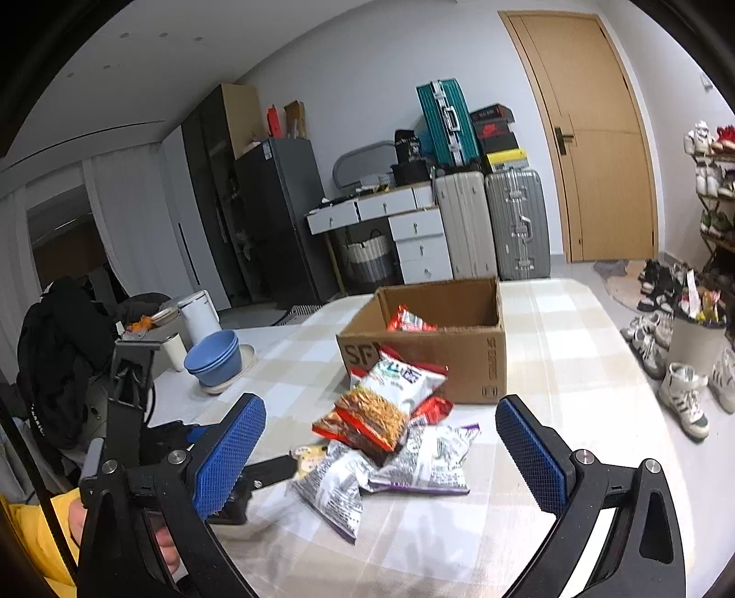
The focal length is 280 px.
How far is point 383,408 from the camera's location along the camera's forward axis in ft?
0.896

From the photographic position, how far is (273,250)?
2534 millimetres

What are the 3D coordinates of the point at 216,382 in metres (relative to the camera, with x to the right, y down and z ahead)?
(-0.444, 0.173, 0.660)

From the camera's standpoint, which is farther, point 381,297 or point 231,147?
point 231,147

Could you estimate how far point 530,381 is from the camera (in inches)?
13.76

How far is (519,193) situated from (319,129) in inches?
81.38

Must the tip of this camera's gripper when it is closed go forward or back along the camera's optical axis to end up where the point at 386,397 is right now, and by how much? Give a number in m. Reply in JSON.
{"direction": "forward", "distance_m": 0.150}

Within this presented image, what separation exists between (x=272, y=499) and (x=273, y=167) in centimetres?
254.0

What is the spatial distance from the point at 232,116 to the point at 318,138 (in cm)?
104.8

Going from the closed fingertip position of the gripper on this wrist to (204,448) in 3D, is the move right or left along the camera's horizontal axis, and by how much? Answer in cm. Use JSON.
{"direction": "left", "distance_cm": 5.4}

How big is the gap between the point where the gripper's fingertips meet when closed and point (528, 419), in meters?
0.068

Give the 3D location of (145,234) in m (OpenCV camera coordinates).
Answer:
(-3.151, -1.119, 2.689)

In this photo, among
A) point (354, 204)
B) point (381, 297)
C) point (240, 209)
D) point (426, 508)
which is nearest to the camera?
point (426, 508)

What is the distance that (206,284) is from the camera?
10.608ft

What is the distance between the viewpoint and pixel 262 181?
7.303 ft

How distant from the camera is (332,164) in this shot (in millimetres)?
2503

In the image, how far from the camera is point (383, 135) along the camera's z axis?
2213 millimetres

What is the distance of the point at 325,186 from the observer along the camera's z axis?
2624 mm

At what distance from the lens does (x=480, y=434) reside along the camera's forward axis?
298 mm

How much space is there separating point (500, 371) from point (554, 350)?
0.540ft

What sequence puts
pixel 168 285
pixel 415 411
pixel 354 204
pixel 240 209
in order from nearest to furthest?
pixel 415 411 → pixel 354 204 → pixel 240 209 → pixel 168 285

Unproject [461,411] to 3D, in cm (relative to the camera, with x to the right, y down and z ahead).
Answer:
(10.6, 12.0, 34.2)

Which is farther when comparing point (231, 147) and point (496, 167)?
point (231, 147)

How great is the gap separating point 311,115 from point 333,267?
5.493ft

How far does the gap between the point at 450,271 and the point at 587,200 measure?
4.826ft

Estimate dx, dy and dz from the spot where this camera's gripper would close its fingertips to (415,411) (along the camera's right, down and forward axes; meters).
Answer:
(0.037, 0.065, 0.166)

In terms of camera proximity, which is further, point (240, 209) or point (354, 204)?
point (240, 209)
